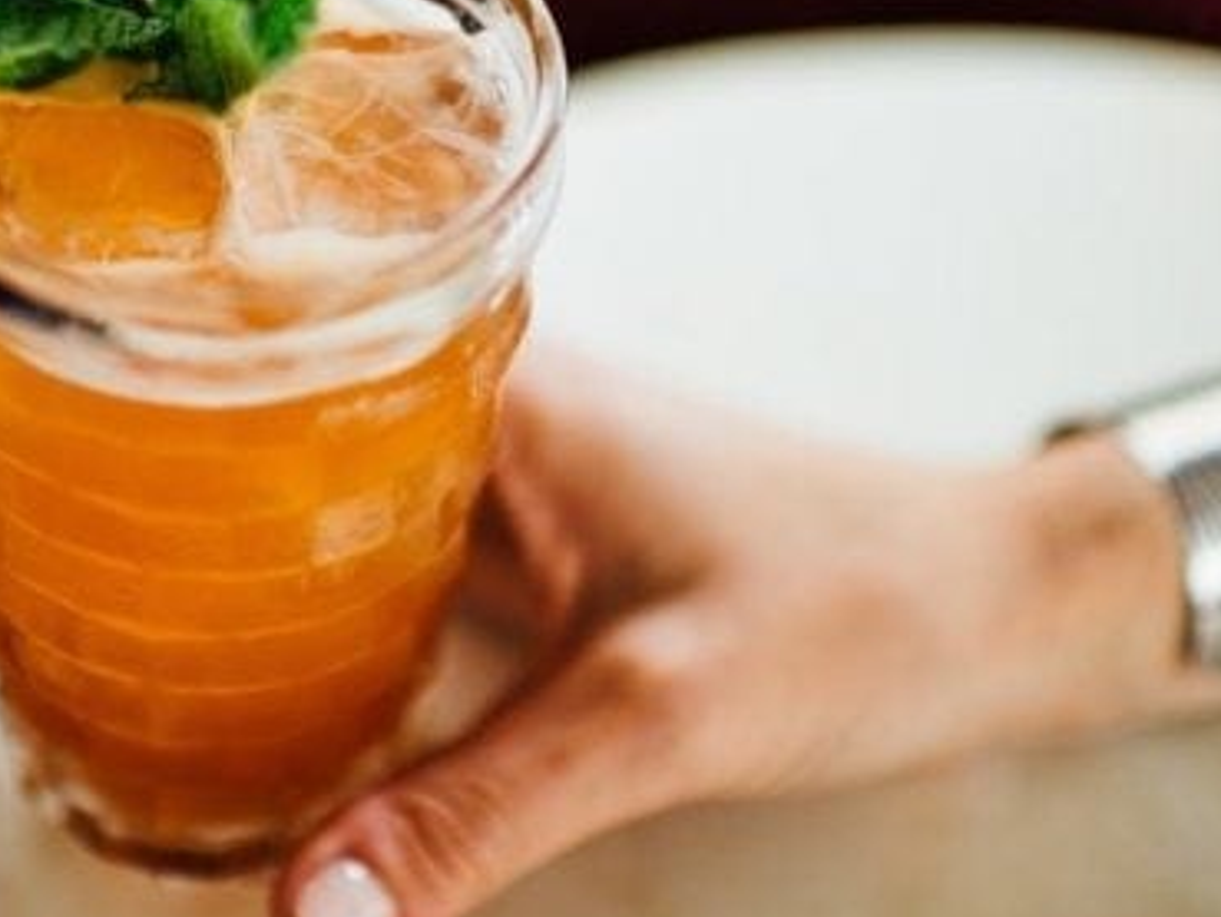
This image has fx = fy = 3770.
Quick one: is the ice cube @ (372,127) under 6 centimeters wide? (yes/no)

yes

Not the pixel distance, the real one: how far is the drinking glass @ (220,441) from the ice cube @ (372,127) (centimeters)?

5

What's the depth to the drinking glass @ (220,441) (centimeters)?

46

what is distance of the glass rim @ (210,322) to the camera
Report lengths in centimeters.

44

